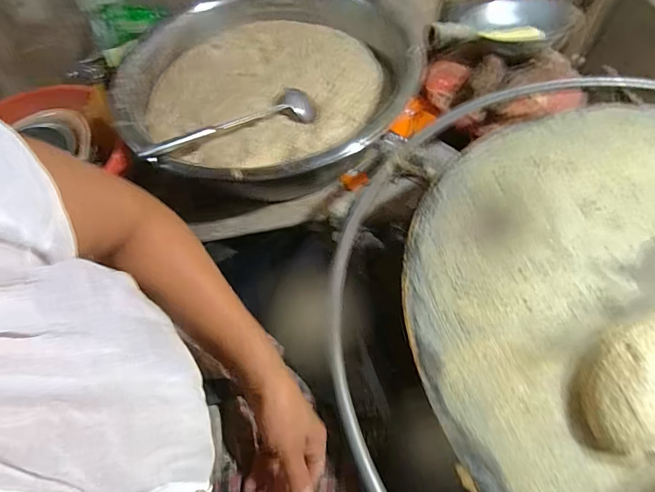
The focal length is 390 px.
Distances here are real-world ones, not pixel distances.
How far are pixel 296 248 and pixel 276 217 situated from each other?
0.243ft

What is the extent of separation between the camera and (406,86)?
686mm

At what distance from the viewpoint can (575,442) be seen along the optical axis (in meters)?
0.367

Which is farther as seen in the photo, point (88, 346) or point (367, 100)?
point (367, 100)

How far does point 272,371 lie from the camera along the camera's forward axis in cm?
36.5

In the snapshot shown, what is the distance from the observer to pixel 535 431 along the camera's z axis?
14.84 inches

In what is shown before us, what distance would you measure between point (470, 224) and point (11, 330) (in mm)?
469

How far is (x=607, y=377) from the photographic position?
36.0 centimetres

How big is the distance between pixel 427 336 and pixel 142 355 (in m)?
0.298

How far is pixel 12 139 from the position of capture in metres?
0.215

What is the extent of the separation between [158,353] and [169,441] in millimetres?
56

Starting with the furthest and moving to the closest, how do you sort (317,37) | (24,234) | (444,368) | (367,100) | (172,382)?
(317,37)
(367,100)
(444,368)
(172,382)
(24,234)

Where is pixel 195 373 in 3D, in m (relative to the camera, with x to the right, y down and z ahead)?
(-0.096, 0.093, 0.284)

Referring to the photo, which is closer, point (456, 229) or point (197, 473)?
point (197, 473)

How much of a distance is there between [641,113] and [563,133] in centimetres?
12.9

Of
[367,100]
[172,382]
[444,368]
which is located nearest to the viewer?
[172,382]

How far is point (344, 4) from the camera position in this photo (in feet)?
2.886

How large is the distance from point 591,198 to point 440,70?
53.1 cm

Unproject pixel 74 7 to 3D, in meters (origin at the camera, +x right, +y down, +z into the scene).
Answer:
(-0.605, -0.569, 0.935)

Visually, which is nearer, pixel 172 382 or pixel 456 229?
pixel 172 382

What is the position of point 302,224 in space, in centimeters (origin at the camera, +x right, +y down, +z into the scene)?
(-5.0, -4.4, 78.8)

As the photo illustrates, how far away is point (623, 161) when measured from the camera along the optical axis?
0.535m

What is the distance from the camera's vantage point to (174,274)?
14.35 inches
